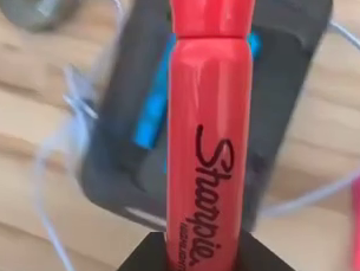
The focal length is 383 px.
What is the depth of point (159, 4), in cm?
31.1
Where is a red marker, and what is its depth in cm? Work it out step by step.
Position in the image: (210, 144)
Opposite edges: (168, 179), (243, 180)
Apparent span = √((243 − 168)² + (180 − 179)²) = 75 px
True span ≈ 1.6 cm
Depth = focal length × true span / apparent span = 383 × 1.6 / 75 = 8.2 cm
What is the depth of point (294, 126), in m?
0.33
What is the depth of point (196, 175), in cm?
8.1
